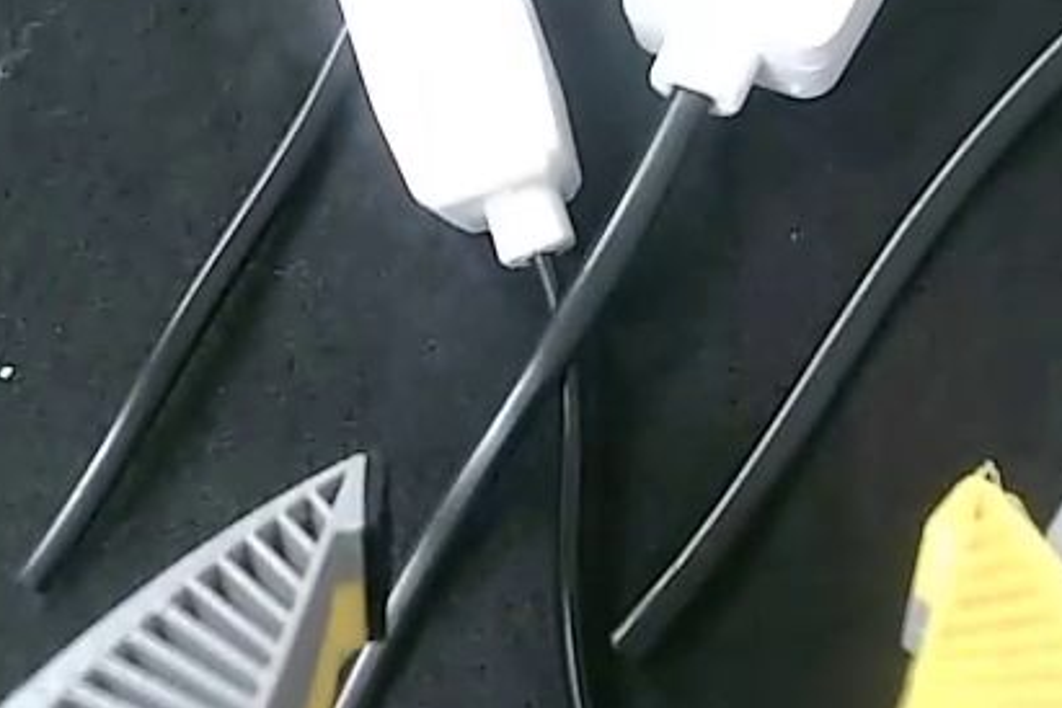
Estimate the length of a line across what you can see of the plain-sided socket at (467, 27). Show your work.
Real span: about 2.2 cm
Edge pixels: (358, 63), (533, 6)
Apparent span = sqrt((533 - 358)^2 + (63 - 6)^2) = 184 px
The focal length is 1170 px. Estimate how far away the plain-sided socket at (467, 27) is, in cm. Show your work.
Distance = focal length * real span / apparent span = 1170 * 2.2 / 184 = 14.0 cm
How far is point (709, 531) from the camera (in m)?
0.14
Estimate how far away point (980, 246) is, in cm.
14.3
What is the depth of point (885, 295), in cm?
14.4
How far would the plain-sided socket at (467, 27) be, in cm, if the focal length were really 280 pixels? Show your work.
Distance = focal length * real span / apparent span = 280 * 2.2 / 184 = 3.3 cm
